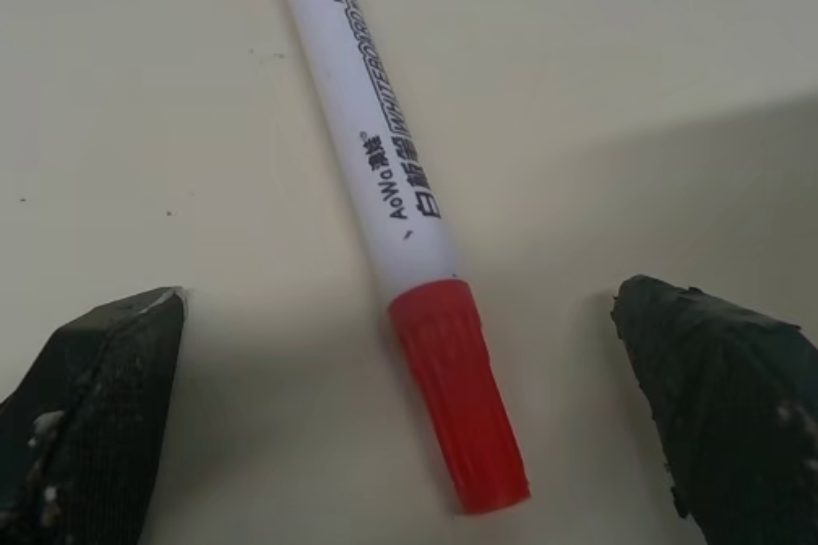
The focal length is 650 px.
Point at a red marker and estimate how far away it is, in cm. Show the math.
Pixel: (393, 192)
Endpoints: (360, 222), (434, 198)
Apparent size = √((434 - 360)² + (222 - 198)²) = 78 px
Real size ≈ 1.3 cm
Distance = focal length × real size / apparent size = 650 × 1.3 / 78 = 10.8 cm
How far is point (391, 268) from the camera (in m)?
0.102
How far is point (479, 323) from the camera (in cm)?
9.8
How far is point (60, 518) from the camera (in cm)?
6.1
